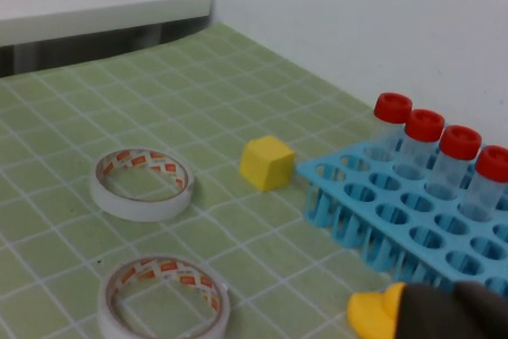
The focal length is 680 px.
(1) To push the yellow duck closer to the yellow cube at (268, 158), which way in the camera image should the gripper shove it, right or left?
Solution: Left
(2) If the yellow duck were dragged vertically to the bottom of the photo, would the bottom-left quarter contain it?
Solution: No
